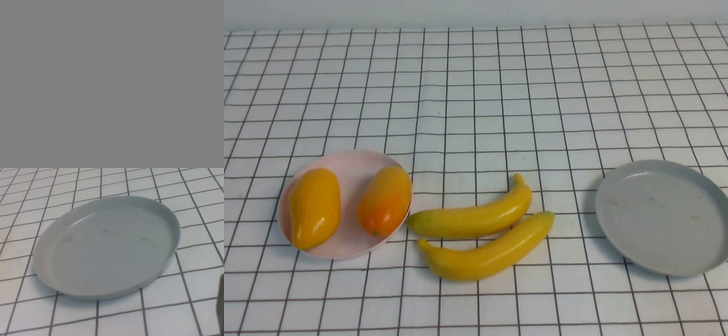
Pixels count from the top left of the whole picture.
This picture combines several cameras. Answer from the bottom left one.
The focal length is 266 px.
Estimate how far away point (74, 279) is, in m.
0.335
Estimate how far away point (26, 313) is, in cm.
31.2
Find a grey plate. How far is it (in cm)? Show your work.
Pixel: (108, 248)
Edge pixels: (35, 268), (180, 228)
Size in pixels = √((180 − 35)² + (268 − 228)²) = 150 px
Physical size ≈ 19.3 cm
Distance = focal length × physical size ÷ size in pixels = 266 × 19.3 ÷ 150 = 34.2 cm
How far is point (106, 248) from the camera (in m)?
0.369
